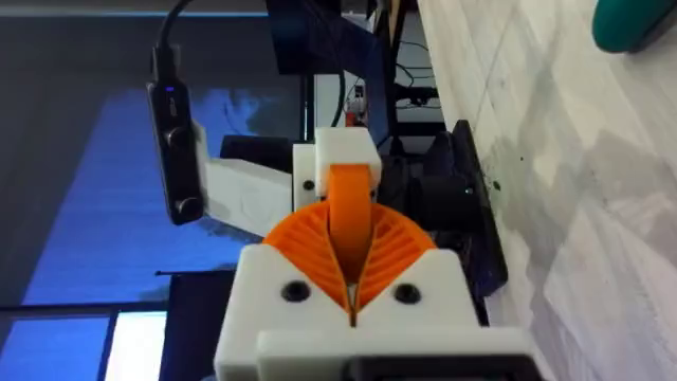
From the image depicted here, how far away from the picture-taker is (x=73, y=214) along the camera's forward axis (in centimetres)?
227.7

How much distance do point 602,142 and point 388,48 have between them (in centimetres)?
72.3

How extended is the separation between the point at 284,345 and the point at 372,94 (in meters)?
0.964

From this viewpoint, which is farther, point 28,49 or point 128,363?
point 28,49

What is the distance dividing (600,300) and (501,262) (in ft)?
0.417

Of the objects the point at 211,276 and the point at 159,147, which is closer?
the point at 159,147

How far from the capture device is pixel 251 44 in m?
2.811

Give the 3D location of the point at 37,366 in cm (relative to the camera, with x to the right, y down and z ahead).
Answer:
(-156.0, 92.9, 197.3)

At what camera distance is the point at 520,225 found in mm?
341

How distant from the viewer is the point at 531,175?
0.323 m

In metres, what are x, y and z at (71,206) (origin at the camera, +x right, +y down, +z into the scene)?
(-1.613, 0.130, 2.293)

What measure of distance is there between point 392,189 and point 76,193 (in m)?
2.588

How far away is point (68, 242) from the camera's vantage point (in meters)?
2.211

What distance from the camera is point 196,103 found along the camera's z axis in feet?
8.572

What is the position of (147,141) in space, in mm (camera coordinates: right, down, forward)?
(-1255, -281, 2483)

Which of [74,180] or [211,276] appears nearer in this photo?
[211,276]

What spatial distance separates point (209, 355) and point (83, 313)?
35.70 inches

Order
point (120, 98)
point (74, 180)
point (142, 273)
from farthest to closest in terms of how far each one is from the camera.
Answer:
point (120, 98), point (74, 180), point (142, 273)

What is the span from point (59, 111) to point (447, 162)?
9.487ft

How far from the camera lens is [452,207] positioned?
407mm

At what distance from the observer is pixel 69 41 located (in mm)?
2756

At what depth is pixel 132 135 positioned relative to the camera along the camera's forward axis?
2494mm

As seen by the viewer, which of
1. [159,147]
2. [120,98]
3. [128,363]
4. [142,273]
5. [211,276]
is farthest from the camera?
[120,98]
